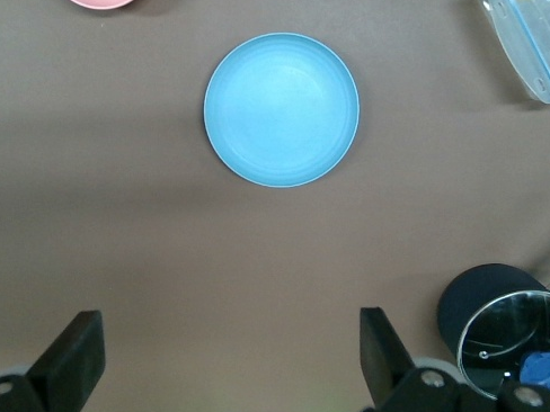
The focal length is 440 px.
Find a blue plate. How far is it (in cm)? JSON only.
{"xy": [282, 109], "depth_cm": 58.1}
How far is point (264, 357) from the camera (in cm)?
65.7
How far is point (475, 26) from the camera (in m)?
0.557
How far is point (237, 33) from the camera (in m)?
0.563
